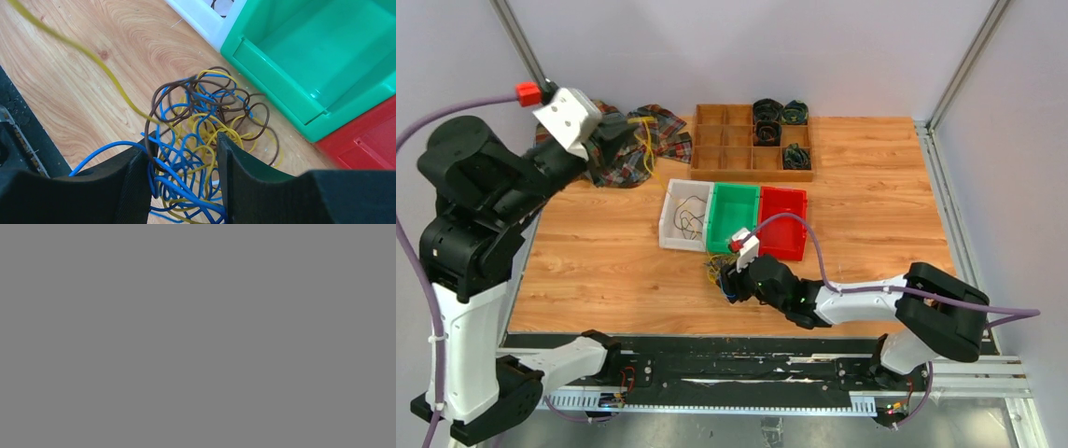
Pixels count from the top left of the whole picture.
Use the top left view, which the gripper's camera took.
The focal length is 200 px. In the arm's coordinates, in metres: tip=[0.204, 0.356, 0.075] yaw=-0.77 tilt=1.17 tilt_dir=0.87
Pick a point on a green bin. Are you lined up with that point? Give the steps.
Green bin: pixel (322, 56)
Where the gripper would land, going straight down: (199, 147)
Offset right in the picture ≈ 0.133 m
Offset up in the picture ≈ 0.094 m
Picture right, in the arm's axes = (cos(yaw), sin(yaw)) = (cos(-0.77), sin(-0.77)) = (0.718, -0.696)
Picture up, in the arm's axes = (-sin(yaw), cos(yaw)) = (0.696, 0.718)
Move = offset right × picture right + offset up × picture up = 0.133 × (0.718, -0.696) + 0.094 × (0.696, 0.718) = (0.161, -0.025) m
Goal = tip + move = (0.204, 0.356) + (0.161, -0.025) = (0.365, 0.331) m
Distance to move = √(0.161² + (-0.025)²) = 0.163 m
Lined up (within 0.02 m)? 0.163 ≥ 0.02, so no
